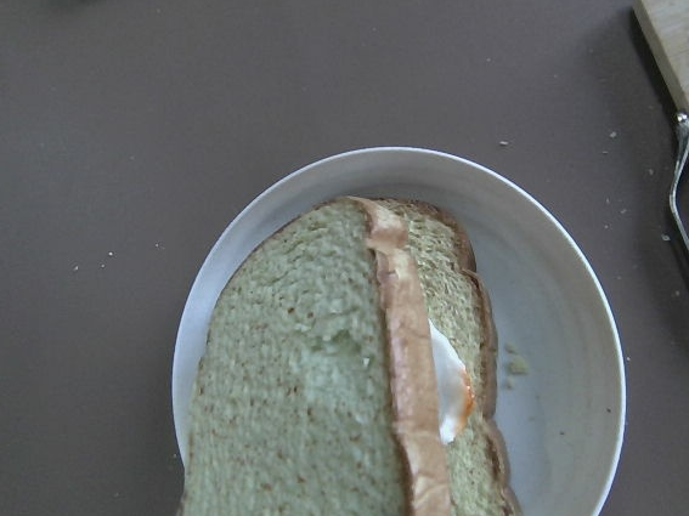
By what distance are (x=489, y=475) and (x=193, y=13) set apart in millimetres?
309

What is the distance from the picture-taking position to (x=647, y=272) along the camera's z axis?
8.81 inches

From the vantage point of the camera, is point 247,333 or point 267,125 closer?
point 247,333

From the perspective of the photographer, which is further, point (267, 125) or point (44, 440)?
point (44, 440)

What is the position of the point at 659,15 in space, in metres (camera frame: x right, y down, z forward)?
(0.126, -0.098, 0.221)

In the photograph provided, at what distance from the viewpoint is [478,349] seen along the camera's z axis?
23.0 centimetres

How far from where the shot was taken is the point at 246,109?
321 millimetres

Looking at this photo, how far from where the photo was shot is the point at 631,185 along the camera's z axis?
0.231m

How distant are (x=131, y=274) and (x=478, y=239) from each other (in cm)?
20.5

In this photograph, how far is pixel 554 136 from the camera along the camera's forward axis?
248 mm

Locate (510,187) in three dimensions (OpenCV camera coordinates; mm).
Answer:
(67, -28, 223)

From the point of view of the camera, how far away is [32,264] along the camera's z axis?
1.218 feet

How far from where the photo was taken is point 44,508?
1.094ft

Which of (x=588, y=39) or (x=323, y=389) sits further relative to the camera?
(x=588, y=39)

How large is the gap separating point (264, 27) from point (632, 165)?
21.3 cm

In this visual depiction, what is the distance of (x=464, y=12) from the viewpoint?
275 mm

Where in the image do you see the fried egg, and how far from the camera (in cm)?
(451, 381), 19.2 cm

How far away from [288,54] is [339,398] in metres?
0.225
